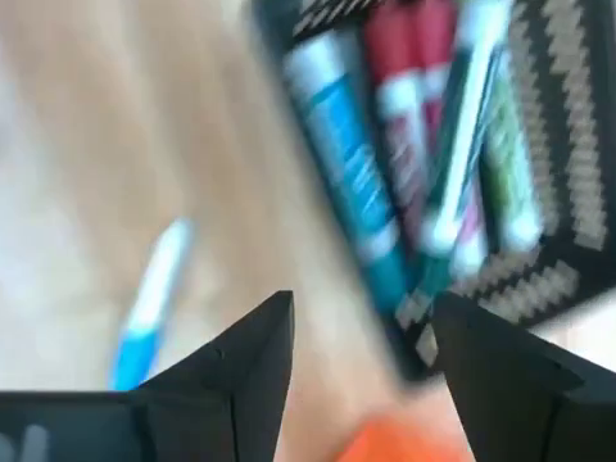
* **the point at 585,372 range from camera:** 0.06 m.
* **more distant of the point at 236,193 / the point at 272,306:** The point at 236,193.
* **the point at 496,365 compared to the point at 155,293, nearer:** The point at 496,365.
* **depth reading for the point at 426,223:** 0.17 m.
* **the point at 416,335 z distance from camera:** 0.18 m.
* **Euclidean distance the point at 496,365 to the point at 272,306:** 0.05 m.
